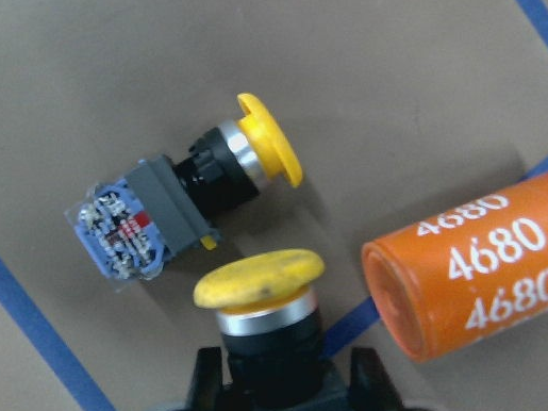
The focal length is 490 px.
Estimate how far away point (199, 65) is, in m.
0.19
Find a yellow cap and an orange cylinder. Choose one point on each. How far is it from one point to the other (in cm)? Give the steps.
Yellow cap: at (267, 140), depth: about 16.3 cm
Orange cylinder: at (454, 278), depth: about 15.8 cm
Offset in the image plane: about 7.5 cm
Depth offset = 16.3 - 15.8 = 0.5 cm
Distance = sqrt(offset in the image plane^2 + depth offset^2) = sqrt(7.5^2 + 0.5^2) = 7.5 cm
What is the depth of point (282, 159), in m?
0.16
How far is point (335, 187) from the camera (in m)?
0.20
